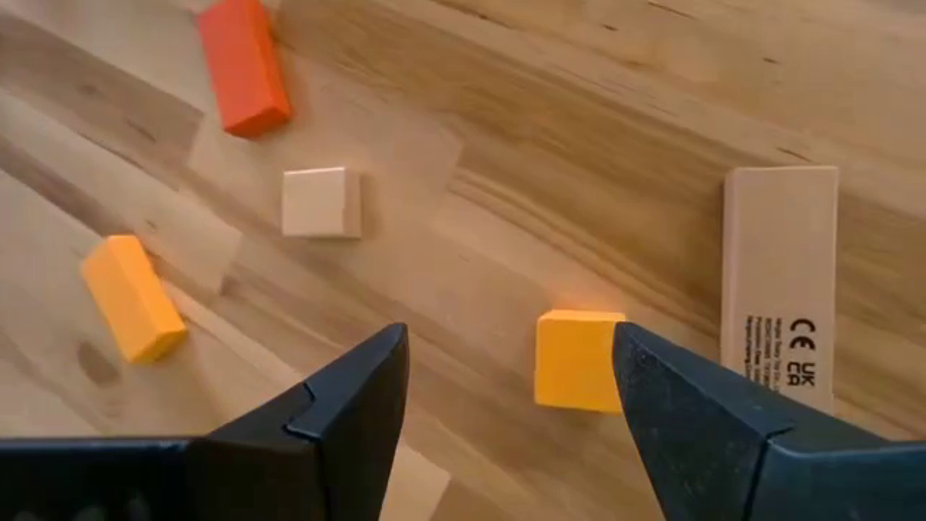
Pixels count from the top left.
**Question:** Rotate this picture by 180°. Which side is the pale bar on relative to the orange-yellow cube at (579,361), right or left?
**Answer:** left

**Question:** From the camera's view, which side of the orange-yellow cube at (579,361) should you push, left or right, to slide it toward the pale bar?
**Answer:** left

